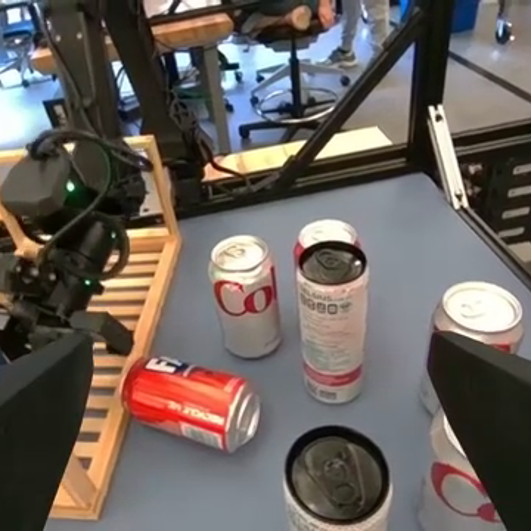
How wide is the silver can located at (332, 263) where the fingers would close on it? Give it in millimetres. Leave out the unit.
53
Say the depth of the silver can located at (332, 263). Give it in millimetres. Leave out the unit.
382
